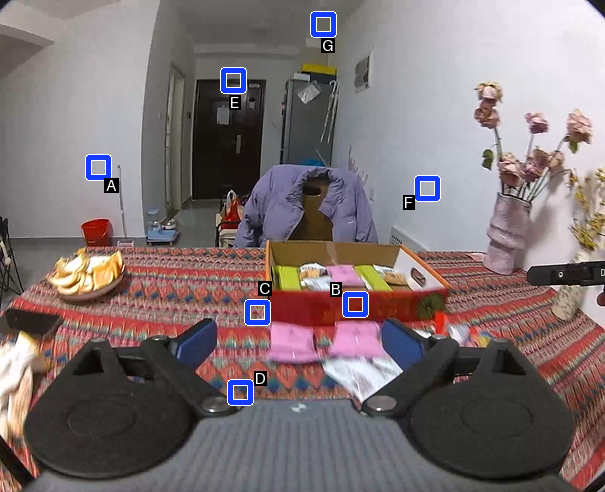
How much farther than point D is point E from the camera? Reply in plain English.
Relative to the camera, point E is deeper than point D by 3.70 meters.
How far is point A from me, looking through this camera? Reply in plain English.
From where the picture was taken, point A is about 2.21 meters away.
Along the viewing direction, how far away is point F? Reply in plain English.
Point F has a depth from the camera of 1.35 meters.
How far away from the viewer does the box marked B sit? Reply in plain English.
The scene depth at the box marked B is 0.44 meters.
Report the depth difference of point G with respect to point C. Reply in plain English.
Point G is more remote from the camera than point C by 2.08 meters.
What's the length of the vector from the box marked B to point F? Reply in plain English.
The actual distance between the box marked B and point F is close to 1.15 meters.
